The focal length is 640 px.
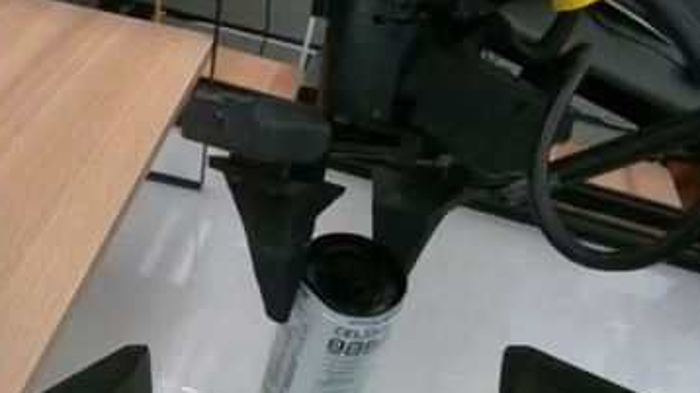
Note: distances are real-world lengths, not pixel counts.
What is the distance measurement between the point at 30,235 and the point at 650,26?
808mm

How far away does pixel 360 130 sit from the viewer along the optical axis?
270 mm

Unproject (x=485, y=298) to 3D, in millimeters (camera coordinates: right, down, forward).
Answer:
(112, 86, 542)

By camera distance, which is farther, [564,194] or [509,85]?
[564,194]

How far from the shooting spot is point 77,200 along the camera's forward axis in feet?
1.003

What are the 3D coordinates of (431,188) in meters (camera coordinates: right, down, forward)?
(0.040, -0.003, 0.331)

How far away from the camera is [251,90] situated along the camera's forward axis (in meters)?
0.691

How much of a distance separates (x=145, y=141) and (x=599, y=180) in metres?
0.498

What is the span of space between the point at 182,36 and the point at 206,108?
0.787 ft

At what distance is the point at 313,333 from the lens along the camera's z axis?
0.295 meters

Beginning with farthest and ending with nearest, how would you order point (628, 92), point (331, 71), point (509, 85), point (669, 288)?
1. point (628, 92)
2. point (669, 288)
3. point (331, 71)
4. point (509, 85)

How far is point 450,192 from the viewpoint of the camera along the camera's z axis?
332mm

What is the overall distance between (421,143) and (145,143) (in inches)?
6.36

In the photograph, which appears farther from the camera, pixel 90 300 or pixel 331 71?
pixel 90 300

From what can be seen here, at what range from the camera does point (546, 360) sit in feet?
0.321

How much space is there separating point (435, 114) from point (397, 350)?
0.837ft

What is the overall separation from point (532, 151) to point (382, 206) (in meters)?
0.107

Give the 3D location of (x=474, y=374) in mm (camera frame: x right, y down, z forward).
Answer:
(92, 134, 478)

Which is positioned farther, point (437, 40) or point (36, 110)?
point (36, 110)

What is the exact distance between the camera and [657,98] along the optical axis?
2.487 feet

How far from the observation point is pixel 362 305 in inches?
11.54

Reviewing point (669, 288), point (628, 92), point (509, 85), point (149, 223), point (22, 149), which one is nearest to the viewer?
point (509, 85)

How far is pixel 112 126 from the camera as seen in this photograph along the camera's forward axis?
1.174 ft
